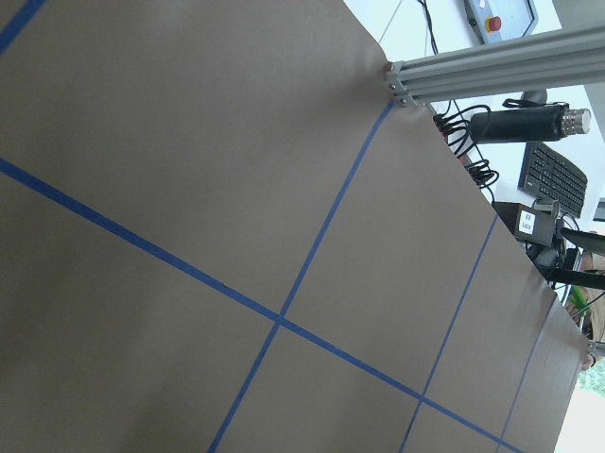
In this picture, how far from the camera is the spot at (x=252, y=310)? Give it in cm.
53.9cm
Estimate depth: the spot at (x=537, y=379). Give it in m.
1.141m
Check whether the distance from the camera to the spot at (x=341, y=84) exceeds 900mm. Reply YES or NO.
NO
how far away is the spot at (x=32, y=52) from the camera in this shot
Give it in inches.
14.4in
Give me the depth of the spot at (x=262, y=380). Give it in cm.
56.1cm
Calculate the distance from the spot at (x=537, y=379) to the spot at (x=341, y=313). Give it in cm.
79.5cm
